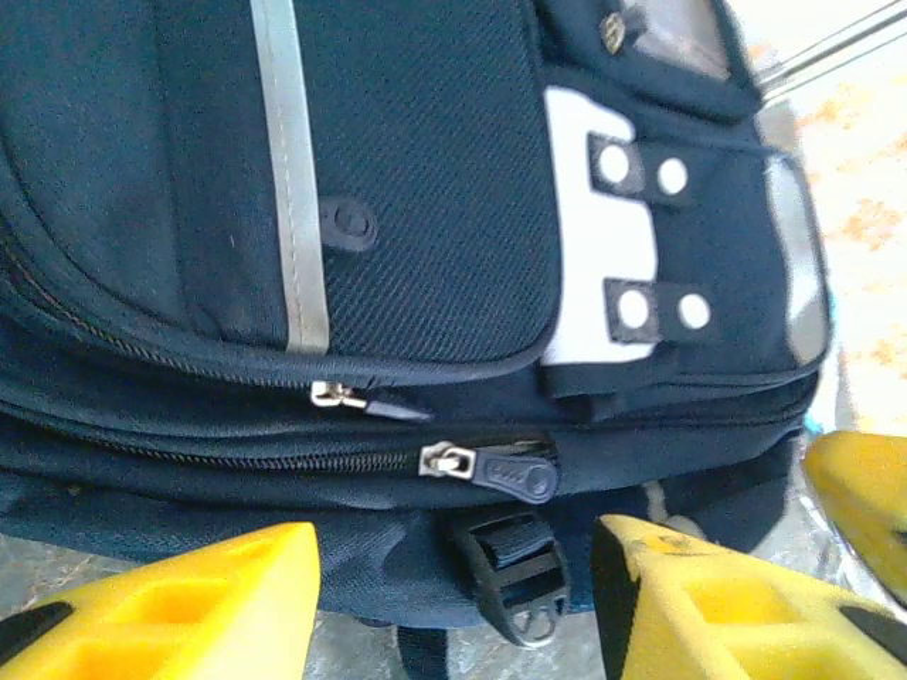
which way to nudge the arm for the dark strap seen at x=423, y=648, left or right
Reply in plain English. Aligning the TCP with the dark strap seen at x=423, y=648 requires a shift to the left.
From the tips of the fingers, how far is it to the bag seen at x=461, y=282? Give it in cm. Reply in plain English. The separation between the fingertips and the bag seen at x=461, y=282 measures 8.8 cm.
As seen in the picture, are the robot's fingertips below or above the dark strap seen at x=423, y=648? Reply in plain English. In the picture, the robot's fingertips are above the dark strap seen at x=423, y=648.
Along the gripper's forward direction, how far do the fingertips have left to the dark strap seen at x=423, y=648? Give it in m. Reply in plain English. Depth-wise, along the approach, the dark strap seen at x=423, y=648 lies in front of the fingers by 0.062 m.
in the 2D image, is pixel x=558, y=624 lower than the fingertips Yes.
